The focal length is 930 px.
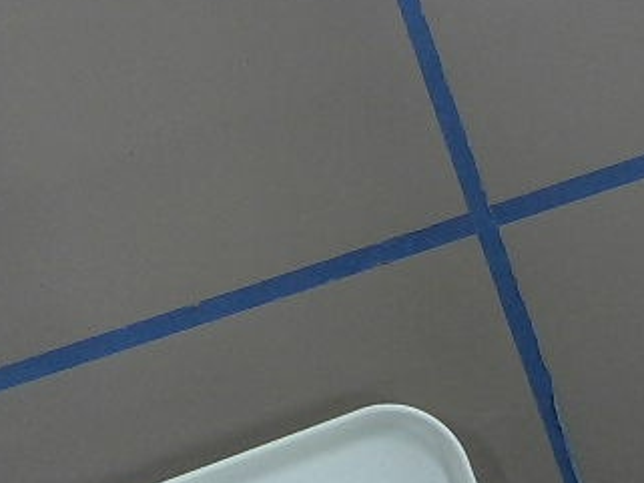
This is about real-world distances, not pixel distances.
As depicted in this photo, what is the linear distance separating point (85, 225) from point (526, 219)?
19.8cm

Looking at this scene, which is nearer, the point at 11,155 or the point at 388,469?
the point at 388,469

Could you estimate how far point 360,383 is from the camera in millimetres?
407

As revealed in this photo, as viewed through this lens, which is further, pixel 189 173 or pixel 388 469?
pixel 189 173

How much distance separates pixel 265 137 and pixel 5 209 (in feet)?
0.402

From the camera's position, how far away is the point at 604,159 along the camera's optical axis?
1.329ft

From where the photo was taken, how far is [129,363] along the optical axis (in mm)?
420

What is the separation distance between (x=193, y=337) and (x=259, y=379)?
3.5 centimetres

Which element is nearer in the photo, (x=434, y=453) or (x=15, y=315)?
(x=434, y=453)

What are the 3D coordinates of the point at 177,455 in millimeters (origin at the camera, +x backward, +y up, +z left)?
(-413, -92, 61)

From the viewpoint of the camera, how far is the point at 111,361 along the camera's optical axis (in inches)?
16.58

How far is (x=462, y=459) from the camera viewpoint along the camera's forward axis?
0.387 meters

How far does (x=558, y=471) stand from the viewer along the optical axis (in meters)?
0.392

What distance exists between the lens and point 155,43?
1.433 feet

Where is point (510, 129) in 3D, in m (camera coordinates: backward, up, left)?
(-0.412, 0.050, -0.085)

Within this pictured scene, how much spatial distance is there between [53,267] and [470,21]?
8.62 inches

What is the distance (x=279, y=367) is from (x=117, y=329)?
7.4cm

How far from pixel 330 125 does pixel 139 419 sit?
0.504 ft

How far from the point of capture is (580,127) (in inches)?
16.06

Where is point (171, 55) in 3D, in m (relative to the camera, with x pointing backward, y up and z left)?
(-0.435, 0.087, 0.070)

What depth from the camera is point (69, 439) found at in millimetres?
419
